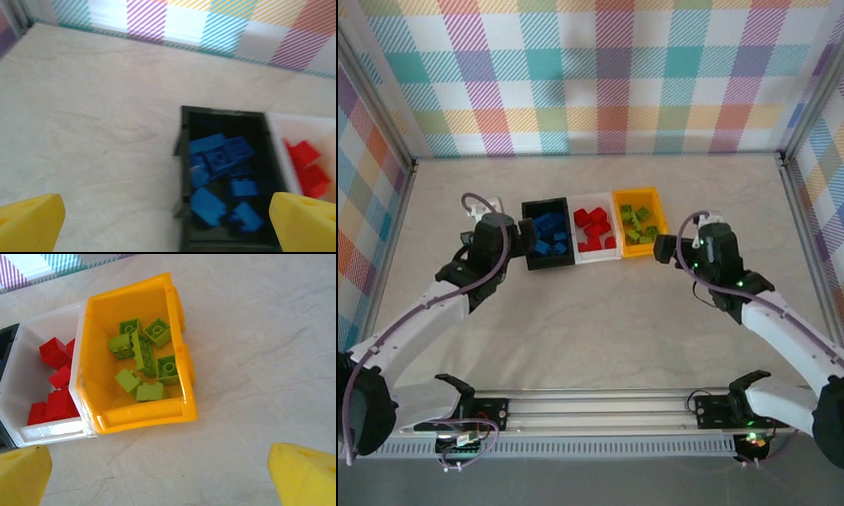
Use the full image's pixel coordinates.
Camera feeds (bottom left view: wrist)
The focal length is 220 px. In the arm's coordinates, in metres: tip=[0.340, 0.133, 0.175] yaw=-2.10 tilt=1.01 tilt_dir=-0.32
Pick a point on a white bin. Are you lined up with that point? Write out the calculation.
White bin: pixel (53, 431)
Spot straight below the gripper: (206, 479)
Error right in the picture: about -0.175 m
Error up in the picture: about 0.055 m
Picture right, in the arm's axes = (cos(yaw), sin(yaw)) = (cos(-2.10), sin(-2.10)) = (-0.505, -0.863)
Picture up, in the arm's axes = (-sin(yaw), cos(yaw)) = (0.863, -0.505)
Move = error right * picture right + error up * picture up = -0.175 * (-0.505, -0.863) + 0.055 * (0.863, -0.505) = (0.136, 0.123) m
Target = tip + move = (0.340, 0.133) + (0.136, 0.123) = (0.476, 0.256) m
Length of the move = sqrt(0.136^2 + 0.123^2) = 0.183 m
Lined up (within 0.02 m)? 0.183 >= 0.02, so no
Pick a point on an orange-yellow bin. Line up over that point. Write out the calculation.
Orange-yellow bin: pixel (142, 412)
Spot straight below the gripper: (206, 479)
Error right in the picture: about -0.056 m
Error up in the picture: about 0.066 m
Picture right, in the arm's axes = (cos(yaw), sin(yaw)) = (cos(-2.10), sin(-2.10)) = (-0.505, -0.863)
Picture up, in the arm's axes = (-sin(yaw), cos(yaw)) = (0.863, -0.505)
Move = error right * picture right + error up * picture up = -0.056 * (-0.505, -0.863) + 0.066 * (0.863, -0.505) = (0.085, 0.015) m
Target = tip + move = (0.340, 0.133) + (0.085, 0.015) = (0.425, 0.148) m
Length of the move = sqrt(0.085^2 + 0.015^2) = 0.086 m
Lined up before the move (within 0.02 m)? 0.086 >= 0.02, so no
